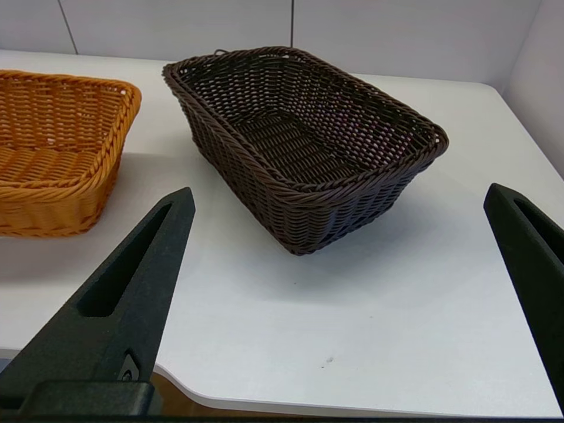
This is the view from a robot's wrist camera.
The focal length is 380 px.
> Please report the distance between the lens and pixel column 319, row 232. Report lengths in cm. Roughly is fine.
33 cm
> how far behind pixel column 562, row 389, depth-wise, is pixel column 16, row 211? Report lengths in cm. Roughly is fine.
25 cm
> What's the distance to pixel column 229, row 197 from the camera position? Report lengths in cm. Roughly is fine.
41 cm
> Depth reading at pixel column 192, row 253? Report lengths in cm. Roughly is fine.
35 cm
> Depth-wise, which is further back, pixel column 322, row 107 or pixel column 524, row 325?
Pixel column 322, row 107
